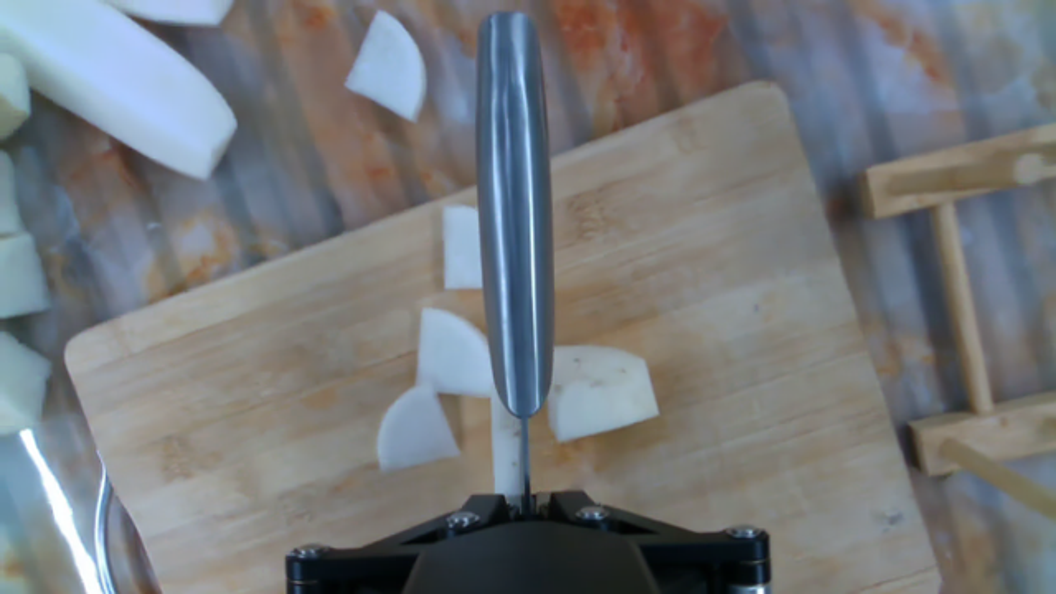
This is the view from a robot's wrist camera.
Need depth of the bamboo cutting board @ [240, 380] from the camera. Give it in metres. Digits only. 0.332
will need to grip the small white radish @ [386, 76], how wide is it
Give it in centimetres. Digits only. 3.2
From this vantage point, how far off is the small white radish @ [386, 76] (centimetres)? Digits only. 32.9
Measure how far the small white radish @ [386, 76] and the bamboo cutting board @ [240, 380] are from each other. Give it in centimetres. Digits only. 14.9
